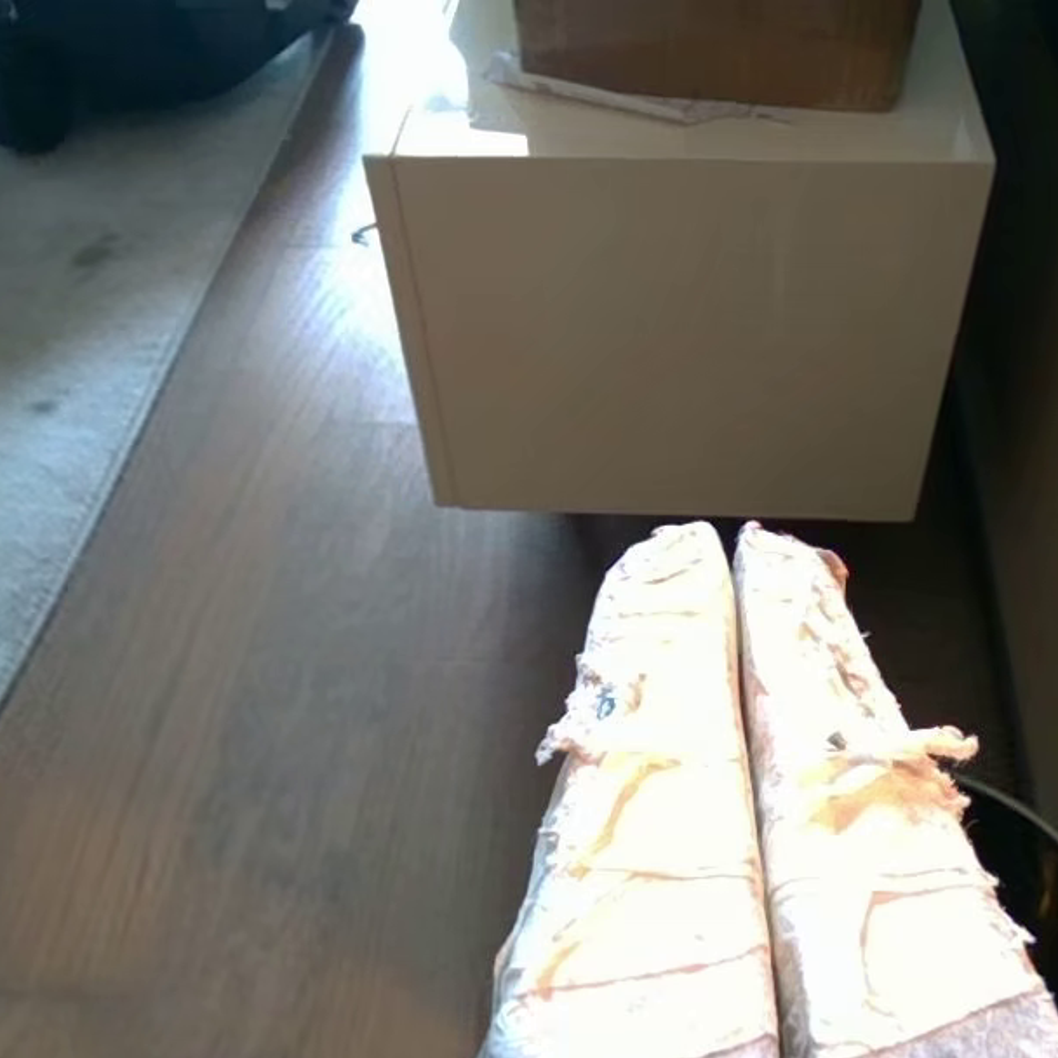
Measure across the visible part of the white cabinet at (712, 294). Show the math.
True span ≈ 39.0 cm
Opposite edges: (402, 346), (975, 251)
Apparent span = √((975 - 402)² + (346 - 251)²) = 581 px
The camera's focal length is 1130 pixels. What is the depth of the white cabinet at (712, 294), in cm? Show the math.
Depth = focal length · true span / apparent span = 1130 · 39.0 / 581 = 75.9 cm
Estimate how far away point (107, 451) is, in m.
1.131
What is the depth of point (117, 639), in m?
0.979
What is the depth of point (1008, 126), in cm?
92.5
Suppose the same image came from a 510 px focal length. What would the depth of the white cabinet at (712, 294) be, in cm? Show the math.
Depth = focal length · true span / apparent span = 510 · 39.0 / 581 = 34.2 cm
